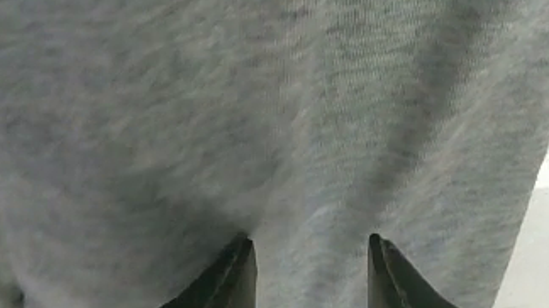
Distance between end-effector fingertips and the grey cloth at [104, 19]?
6.6 centimetres
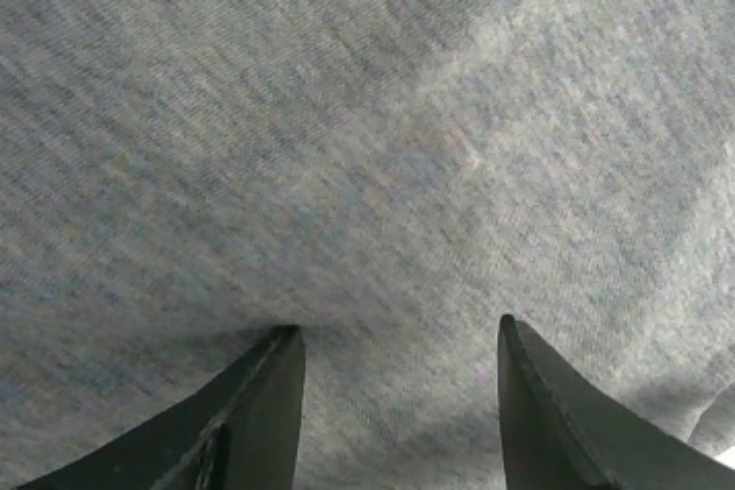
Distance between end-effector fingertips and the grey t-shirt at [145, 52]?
6.7 centimetres
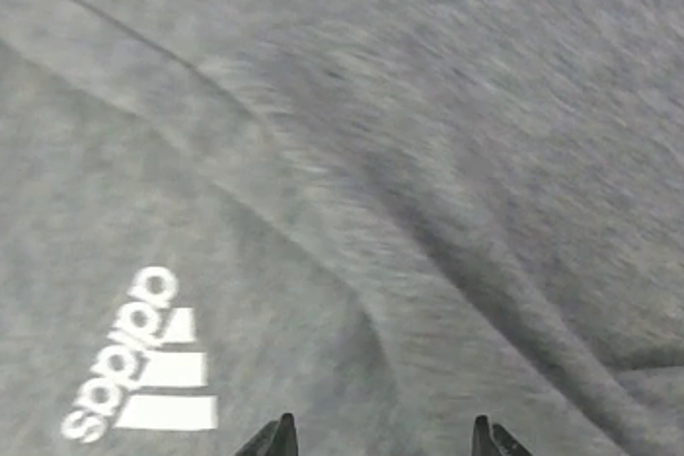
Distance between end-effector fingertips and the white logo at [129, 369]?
9.1 centimetres
